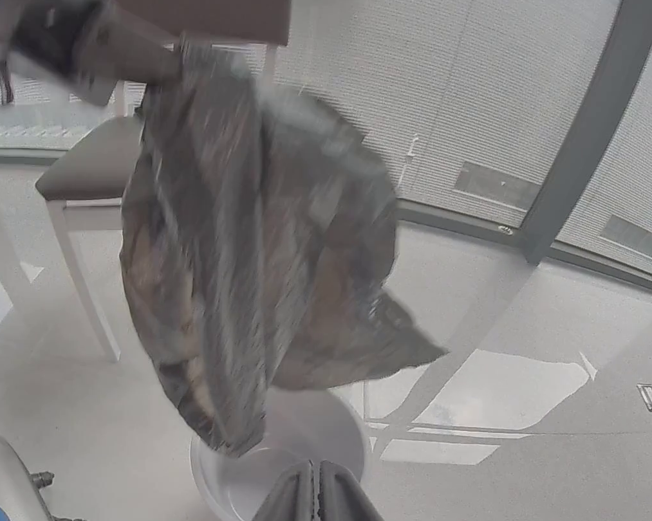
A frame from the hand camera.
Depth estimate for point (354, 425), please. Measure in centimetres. About 41.8 centimetres from the camera.
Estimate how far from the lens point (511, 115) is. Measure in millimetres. Its depth is about 1181 millimetres.
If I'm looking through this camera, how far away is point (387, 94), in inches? That's 46.6 inches.
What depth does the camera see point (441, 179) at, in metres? That's 1.377 metres.
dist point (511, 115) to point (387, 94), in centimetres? approx 50.0 centimetres
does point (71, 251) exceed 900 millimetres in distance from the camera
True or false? False
